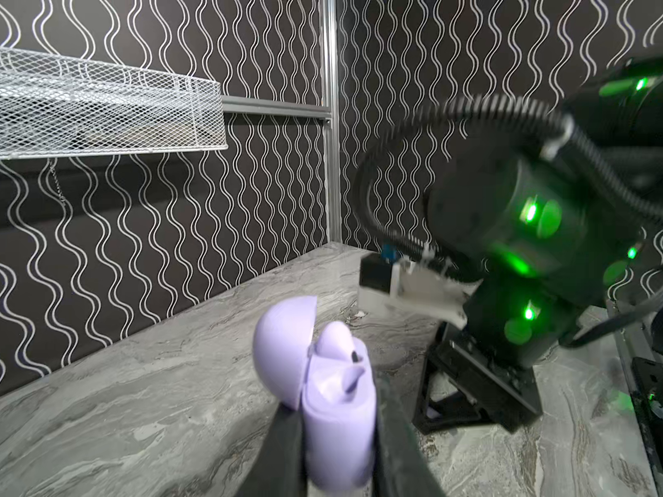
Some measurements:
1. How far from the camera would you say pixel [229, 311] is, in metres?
0.595 m, roughly.
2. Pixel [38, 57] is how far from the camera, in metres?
Estimated at 0.392 m.
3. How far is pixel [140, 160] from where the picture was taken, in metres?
Close to 0.534 m.
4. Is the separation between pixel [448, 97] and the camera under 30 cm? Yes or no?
no
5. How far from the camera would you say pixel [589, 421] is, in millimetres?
Somewhere near 339 mm.
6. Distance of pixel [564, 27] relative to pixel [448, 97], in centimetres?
I get 23.1 cm.
